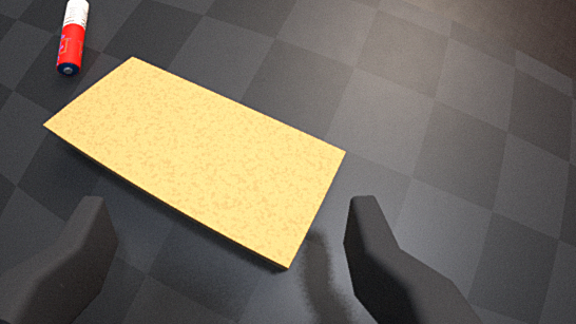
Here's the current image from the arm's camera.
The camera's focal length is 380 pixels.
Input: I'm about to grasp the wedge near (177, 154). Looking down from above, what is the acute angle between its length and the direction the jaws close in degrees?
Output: Approximately 28°
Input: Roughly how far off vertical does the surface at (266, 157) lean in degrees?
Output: Approximately 66°
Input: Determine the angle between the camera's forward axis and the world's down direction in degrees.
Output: Approximately 19°
